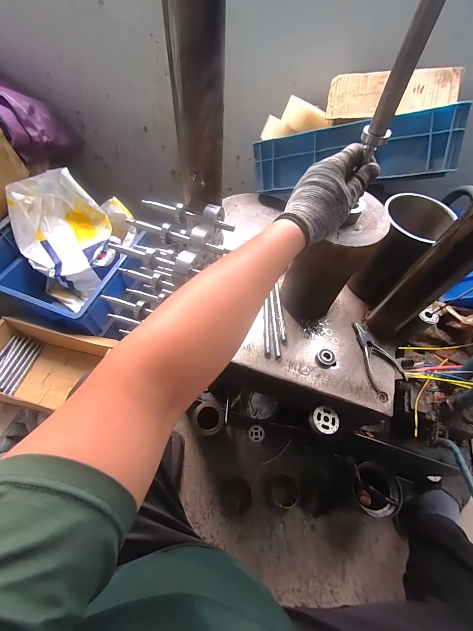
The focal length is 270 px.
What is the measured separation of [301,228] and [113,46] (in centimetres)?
97.8

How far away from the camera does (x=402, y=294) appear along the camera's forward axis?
18.88 inches

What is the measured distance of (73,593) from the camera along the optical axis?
6.02 inches

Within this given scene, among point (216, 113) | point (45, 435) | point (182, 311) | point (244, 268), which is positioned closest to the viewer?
point (45, 435)

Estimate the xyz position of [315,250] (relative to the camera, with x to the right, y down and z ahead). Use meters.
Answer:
(0.120, -0.098, 0.409)

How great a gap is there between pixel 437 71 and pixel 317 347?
0.601 m

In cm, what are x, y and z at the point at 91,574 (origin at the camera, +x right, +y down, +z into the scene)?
(-8.7, 15.6, 16.3)

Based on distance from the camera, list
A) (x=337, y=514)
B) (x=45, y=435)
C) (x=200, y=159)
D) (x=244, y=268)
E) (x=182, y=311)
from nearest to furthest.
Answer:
(x=45, y=435) < (x=182, y=311) < (x=244, y=268) < (x=200, y=159) < (x=337, y=514)

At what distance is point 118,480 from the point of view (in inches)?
7.20

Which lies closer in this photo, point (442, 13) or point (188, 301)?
point (188, 301)

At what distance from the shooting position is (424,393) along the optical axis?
593 mm

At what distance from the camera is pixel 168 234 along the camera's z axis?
411 mm

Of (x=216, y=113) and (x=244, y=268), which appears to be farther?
(x=216, y=113)

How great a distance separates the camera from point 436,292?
0.440m

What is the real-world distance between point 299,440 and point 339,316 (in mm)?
468

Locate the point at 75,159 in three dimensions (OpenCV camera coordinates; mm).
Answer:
(-637, -620, 1070)

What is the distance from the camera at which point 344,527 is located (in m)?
0.746

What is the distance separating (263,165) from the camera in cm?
67.8

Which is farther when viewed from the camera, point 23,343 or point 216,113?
point 23,343

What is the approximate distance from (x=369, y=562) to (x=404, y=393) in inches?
19.59

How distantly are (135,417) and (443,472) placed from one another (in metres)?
0.924

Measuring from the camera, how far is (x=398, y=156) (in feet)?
1.874
